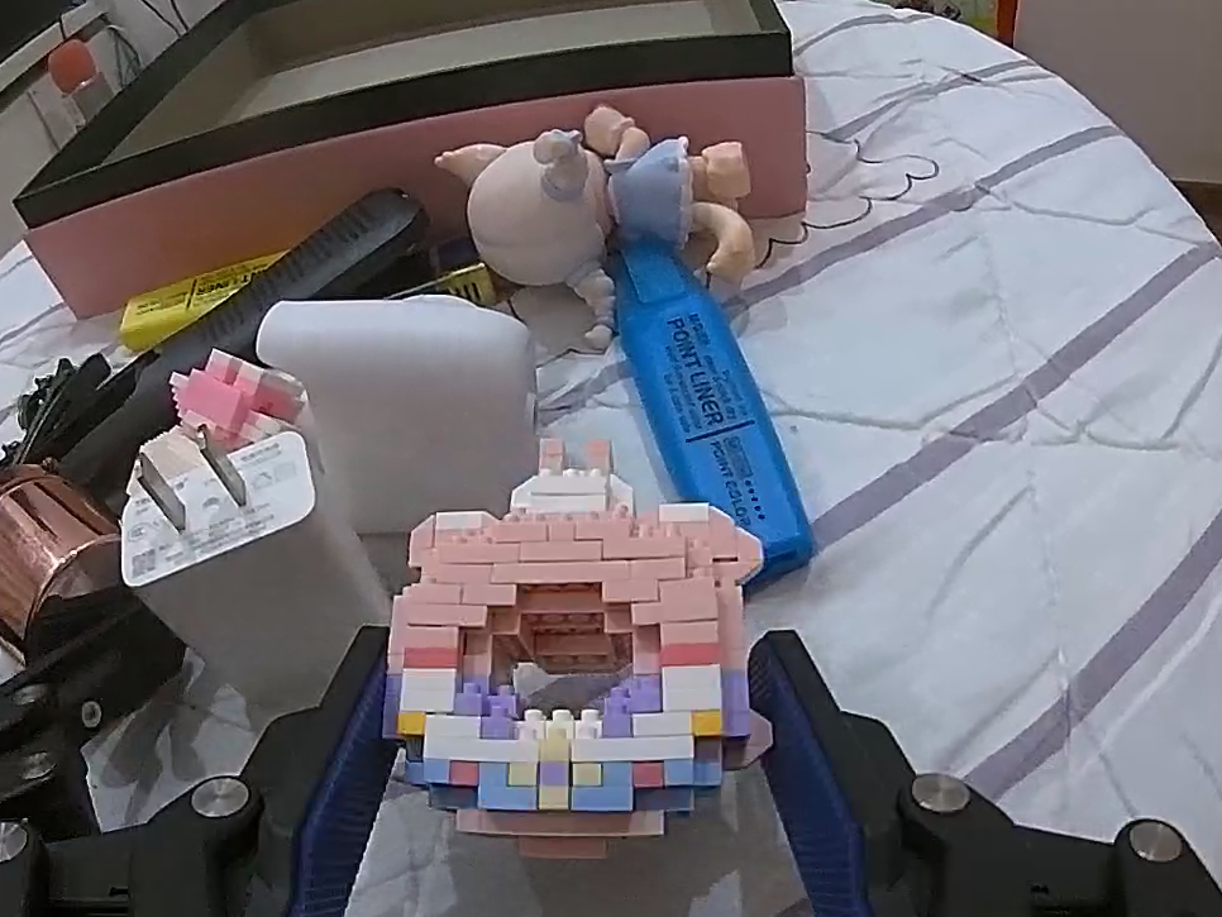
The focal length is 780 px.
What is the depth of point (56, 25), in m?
0.935
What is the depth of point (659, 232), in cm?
20.0
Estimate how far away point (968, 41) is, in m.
0.297
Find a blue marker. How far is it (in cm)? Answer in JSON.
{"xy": [711, 426], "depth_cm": 16.1}
